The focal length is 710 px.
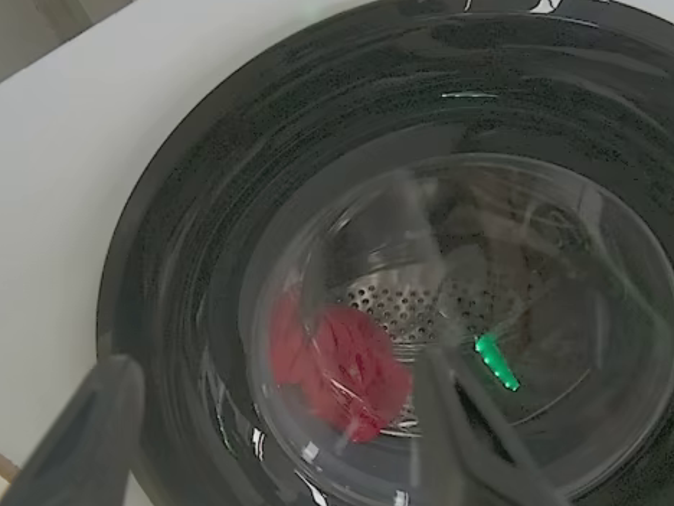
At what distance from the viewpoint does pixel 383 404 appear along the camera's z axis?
58.3 cm

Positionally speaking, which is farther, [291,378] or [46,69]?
[291,378]

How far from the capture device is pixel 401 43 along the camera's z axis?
1.173 feet

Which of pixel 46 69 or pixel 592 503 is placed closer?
pixel 46 69

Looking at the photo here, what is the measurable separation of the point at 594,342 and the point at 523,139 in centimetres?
17.8

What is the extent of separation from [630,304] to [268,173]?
10.03 inches

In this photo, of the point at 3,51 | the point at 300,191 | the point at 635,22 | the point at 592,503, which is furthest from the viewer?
the point at 3,51

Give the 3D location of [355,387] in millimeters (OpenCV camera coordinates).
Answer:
(14, 109, 580)

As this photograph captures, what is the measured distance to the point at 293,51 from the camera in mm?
361

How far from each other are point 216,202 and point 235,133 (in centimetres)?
4.5

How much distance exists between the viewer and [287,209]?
0.429m

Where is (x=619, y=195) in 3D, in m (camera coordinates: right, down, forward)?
(0.164, -0.033, 0.422)

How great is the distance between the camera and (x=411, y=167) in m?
0.430

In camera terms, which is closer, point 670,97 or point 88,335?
point 670,97

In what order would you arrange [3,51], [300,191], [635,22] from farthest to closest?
[3,51] → [300,191] → [635,22]

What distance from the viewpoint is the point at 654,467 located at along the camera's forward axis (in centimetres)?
48.3

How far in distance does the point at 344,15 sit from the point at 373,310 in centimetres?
27.6

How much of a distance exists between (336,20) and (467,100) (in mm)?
83

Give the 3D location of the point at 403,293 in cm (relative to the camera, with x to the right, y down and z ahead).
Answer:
(5.1, 3.2, 55.4)

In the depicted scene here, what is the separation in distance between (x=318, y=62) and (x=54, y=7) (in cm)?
72.1

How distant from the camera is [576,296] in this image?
1.632 feet

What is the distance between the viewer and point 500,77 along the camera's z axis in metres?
0.373

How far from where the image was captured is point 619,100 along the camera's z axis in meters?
0.373
